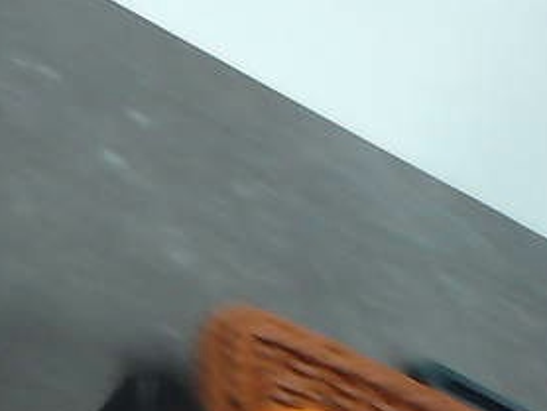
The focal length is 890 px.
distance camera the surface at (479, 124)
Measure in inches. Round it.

34

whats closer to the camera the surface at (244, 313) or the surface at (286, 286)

surface at (244, 313)

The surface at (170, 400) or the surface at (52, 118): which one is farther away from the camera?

surface at (52, 118)

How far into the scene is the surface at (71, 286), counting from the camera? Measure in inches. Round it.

15

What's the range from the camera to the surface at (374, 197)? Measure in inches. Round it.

29

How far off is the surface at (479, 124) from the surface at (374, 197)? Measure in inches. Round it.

7

